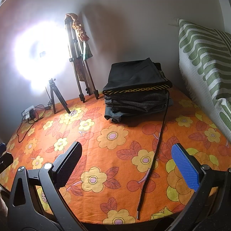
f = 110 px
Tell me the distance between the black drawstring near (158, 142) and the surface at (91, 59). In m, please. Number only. 0.520
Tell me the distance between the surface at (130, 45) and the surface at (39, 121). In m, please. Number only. 0.673
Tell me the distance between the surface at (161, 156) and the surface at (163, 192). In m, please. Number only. 0.098
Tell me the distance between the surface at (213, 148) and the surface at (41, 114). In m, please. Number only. 0.888
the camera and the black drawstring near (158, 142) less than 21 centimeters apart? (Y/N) N
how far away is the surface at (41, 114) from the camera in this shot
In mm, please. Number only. 620
